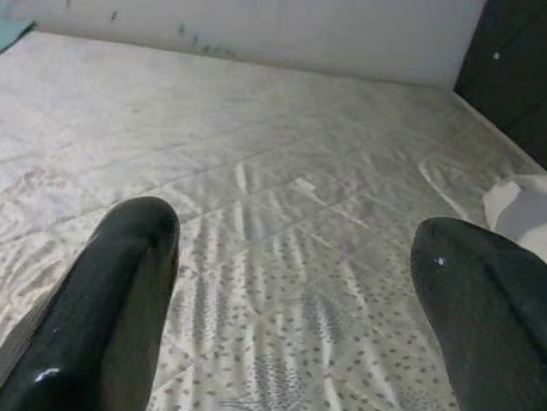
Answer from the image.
Measured from the camera, point (96, 86) is 105 centimetres away.
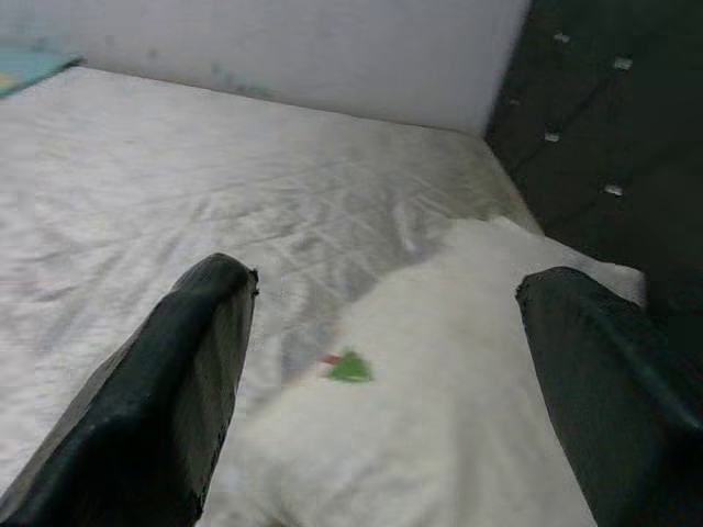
Measured from the camera, point (43, 374) is 51 centimetres away.
